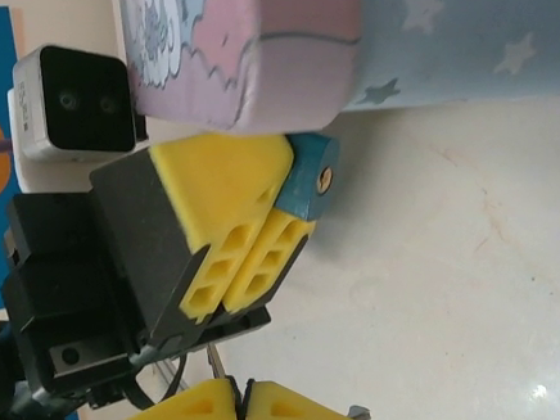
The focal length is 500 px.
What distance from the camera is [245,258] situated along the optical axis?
0.161m

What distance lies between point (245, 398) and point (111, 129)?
153 millimetres

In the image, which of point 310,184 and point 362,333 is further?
point 362,333

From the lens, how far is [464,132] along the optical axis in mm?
151

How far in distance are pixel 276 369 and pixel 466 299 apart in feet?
0.579

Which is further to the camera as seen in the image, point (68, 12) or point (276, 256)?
point (68, 12)

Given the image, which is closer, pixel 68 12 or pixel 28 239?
pixel 28 239

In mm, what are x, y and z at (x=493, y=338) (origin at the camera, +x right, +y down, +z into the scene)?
(62, 38, 151)

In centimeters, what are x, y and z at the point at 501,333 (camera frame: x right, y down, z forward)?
(6.3, 3.5, 14.8)

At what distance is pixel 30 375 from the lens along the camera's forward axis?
153 millimetres

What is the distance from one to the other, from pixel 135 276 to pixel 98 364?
0.116 feet

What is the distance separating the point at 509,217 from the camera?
0.462ft

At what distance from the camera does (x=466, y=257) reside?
15.7 centimetres

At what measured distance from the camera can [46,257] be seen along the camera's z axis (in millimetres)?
162

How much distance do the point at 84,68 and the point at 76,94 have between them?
12mm

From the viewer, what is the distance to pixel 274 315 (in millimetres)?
302

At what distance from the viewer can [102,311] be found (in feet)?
0.550

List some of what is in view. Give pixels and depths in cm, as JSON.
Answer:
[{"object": "key", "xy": [212, 361], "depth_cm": 43.0}, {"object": "padlock", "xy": [311, 171], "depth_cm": 14.3}]
